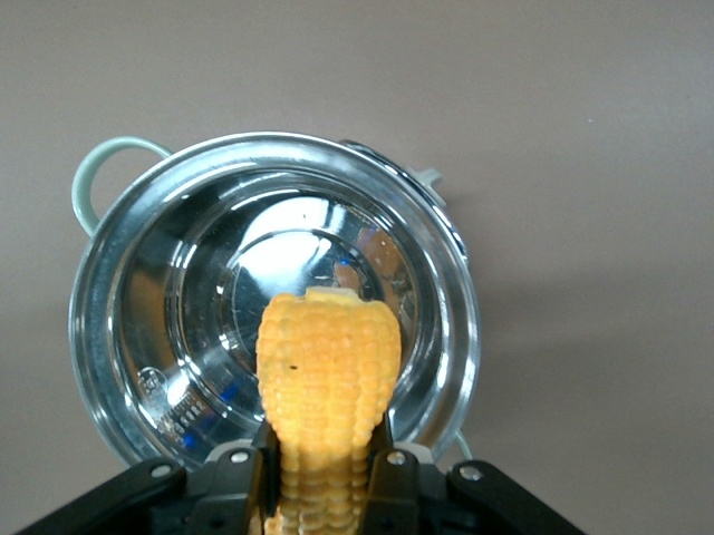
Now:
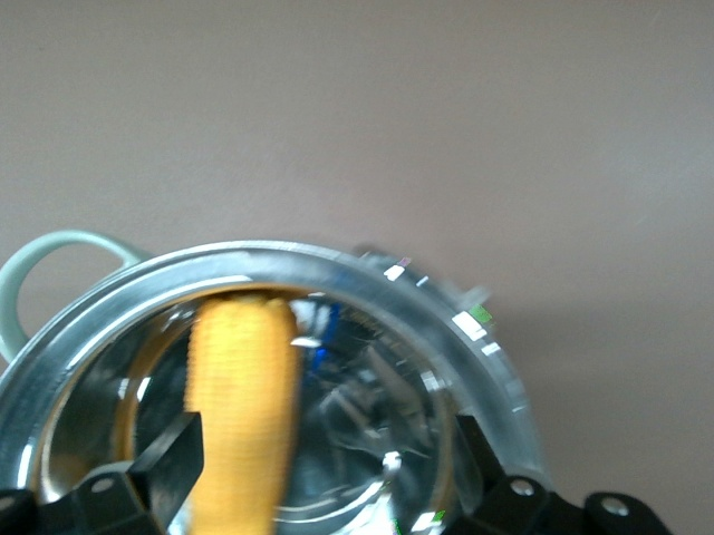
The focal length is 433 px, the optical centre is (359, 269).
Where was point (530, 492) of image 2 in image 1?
on the gripper
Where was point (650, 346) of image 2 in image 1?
[601, 227]
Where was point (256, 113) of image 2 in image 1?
[255, 48]
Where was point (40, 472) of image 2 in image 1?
[118, 309]
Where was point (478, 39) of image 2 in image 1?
out of view
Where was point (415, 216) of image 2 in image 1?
[394, 127]
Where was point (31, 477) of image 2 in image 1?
[113, 312]
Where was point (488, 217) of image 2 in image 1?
[456, 124]
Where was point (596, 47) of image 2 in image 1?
out of view
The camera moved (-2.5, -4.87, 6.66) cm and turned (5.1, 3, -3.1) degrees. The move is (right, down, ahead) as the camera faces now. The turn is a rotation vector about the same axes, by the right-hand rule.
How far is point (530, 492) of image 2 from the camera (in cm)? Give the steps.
Same point in image 1: it moves with the camera, so can't triangulate
Estimated depth ~ 10.2 cm
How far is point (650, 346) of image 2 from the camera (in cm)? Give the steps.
Same point in image 1: (601, 227)
Lens distortion: small
Corrected for the turn = (601, 227) rotated by (-5.1, -3, 3.1) degrees = (572, 278)
Shift in x = 572 - 650 = -78 px
Pixels from centre = 572 - 359 = 213 px
Depth = (focal length * move right - pixels from centre * move ahead) / shift = (433 * (-2.5) - 213 * 6.66) / (-78) = (-1082.5 - 1418.58) / (-78) = -2501.08 / (-78) = 32.1 cm
